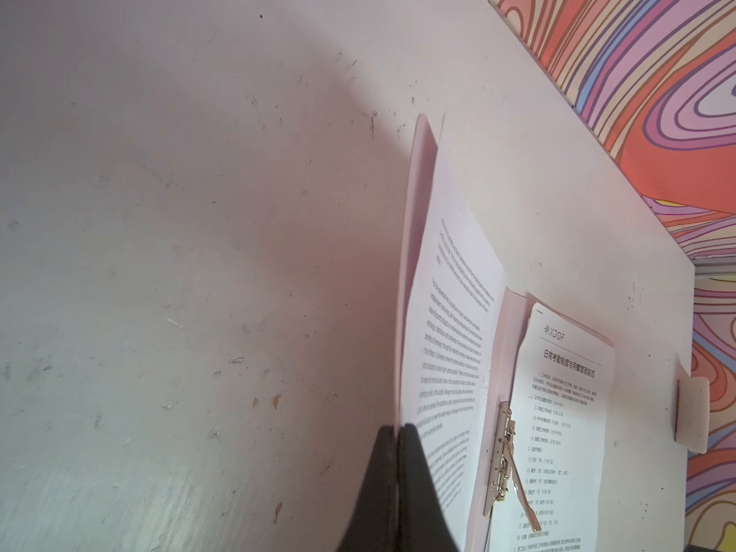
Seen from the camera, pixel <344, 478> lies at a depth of 22.0 centimetres.
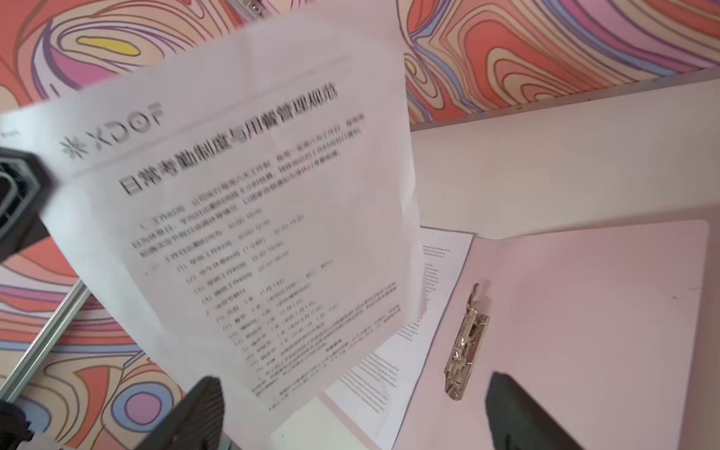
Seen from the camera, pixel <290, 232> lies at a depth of 20.7 centimetres.
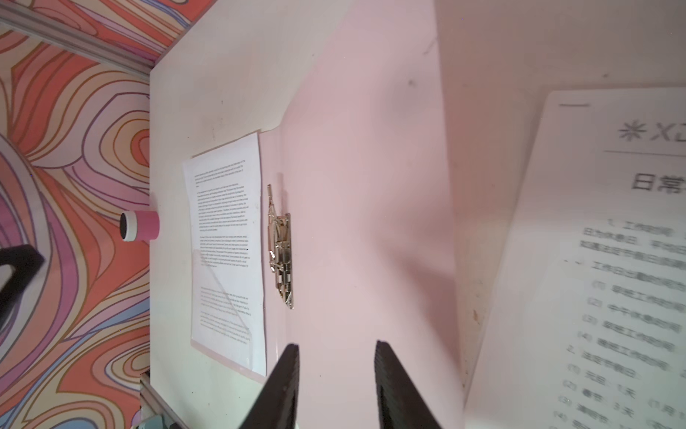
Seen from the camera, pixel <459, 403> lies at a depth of 18.6 centimetres.
